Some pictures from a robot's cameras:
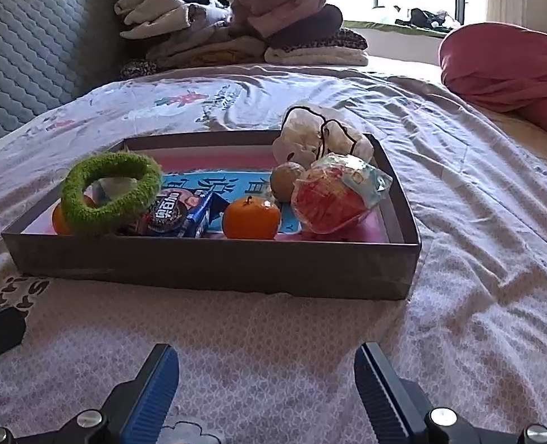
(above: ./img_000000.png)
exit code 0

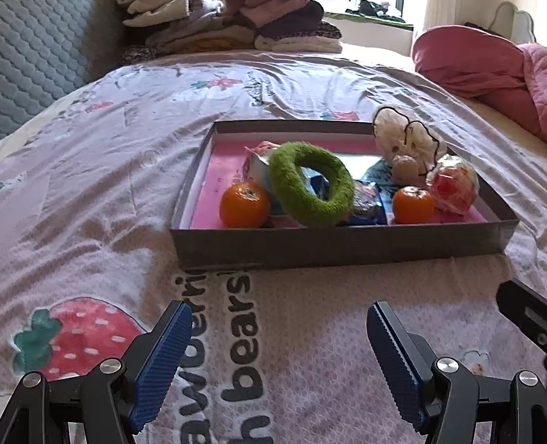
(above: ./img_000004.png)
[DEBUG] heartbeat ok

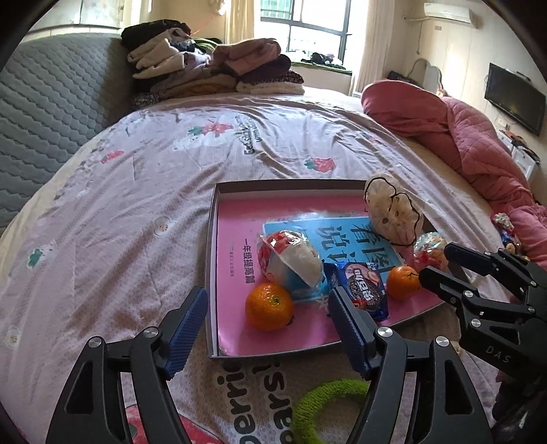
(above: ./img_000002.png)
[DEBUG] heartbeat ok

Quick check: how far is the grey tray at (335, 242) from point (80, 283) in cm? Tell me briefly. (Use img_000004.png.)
The grey tray at (335, 242) and point (80, 283) sit about 19.3 centimetres from each other.
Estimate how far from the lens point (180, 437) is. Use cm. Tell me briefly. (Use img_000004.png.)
Relative to the camera, point (180, 437) sits at a depth of 11.6 centimetres.
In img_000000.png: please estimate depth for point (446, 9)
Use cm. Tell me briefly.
Looking through the camera, point (446, 9) is about 270.0 centimetres away.
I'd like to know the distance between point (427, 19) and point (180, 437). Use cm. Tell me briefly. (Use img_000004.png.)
Measured in 3D, the distance from point (427, 19) to point (180, 437) is 324.9 centimetres.
